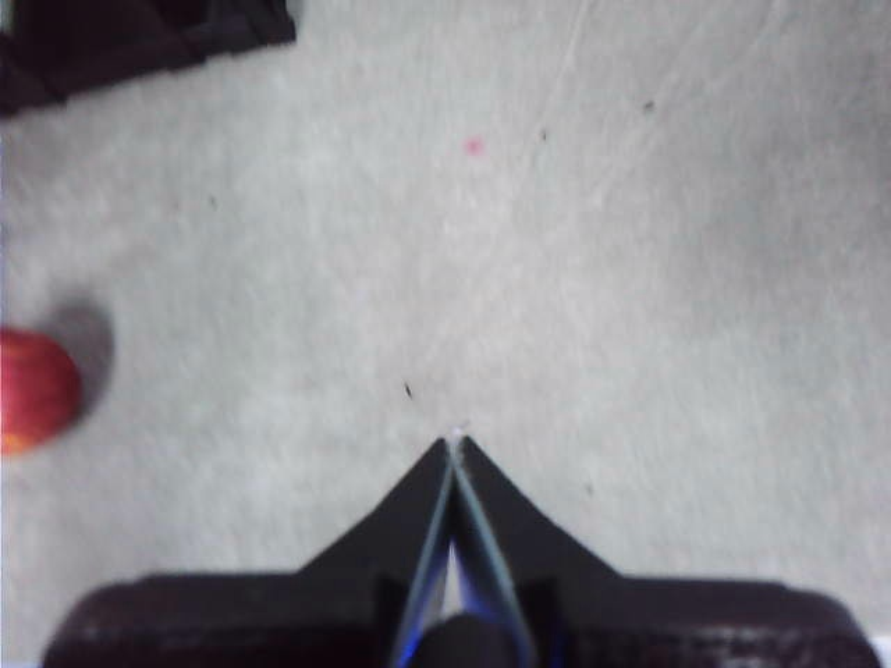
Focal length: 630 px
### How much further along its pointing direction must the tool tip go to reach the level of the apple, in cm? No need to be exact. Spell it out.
Twenty centimetres

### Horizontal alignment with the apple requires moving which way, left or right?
Left

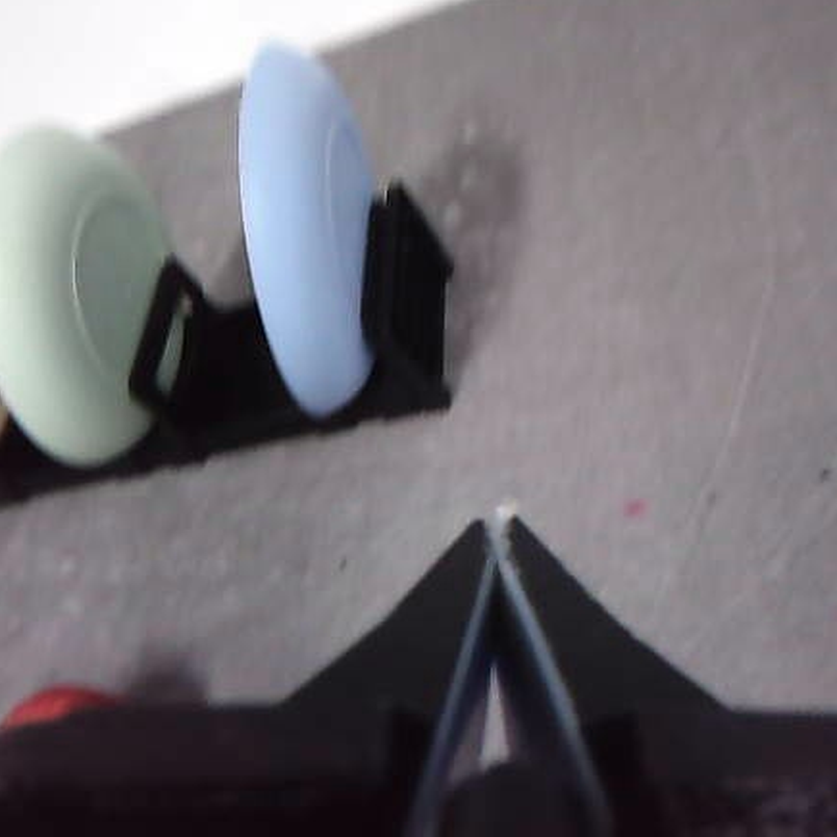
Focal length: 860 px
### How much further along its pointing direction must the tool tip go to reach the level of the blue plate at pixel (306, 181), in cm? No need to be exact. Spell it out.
Twenty-seven centimetres

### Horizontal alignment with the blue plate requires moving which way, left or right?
Left

